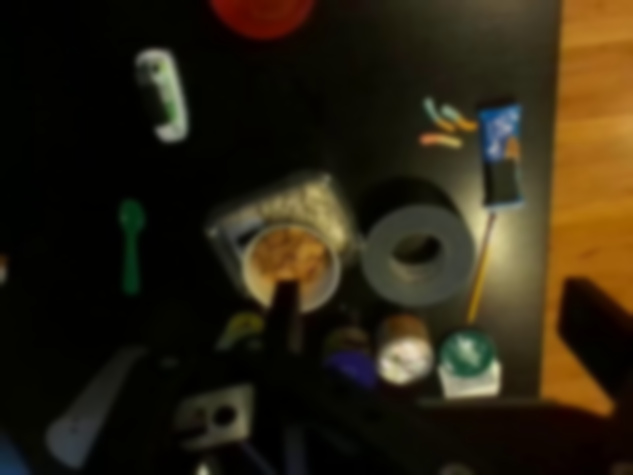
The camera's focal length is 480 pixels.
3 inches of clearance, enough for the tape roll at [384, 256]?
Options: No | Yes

No

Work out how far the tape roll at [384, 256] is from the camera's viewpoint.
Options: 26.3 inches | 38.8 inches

26.3 inches

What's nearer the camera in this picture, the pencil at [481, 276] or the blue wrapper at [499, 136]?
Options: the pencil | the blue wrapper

the blue wrapper

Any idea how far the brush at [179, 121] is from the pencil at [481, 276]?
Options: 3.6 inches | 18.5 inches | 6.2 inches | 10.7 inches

18.5 inches

